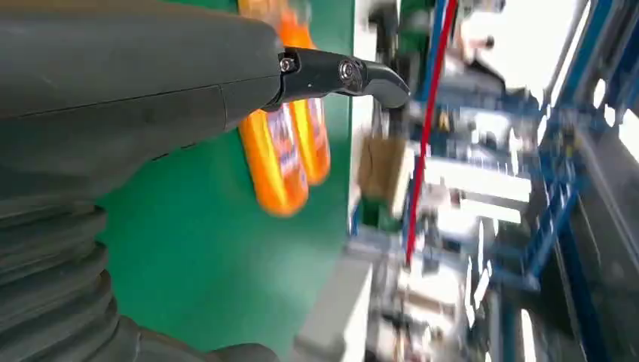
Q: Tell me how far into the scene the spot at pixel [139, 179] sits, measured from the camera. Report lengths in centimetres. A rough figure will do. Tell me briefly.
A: Depth: 33 cm.
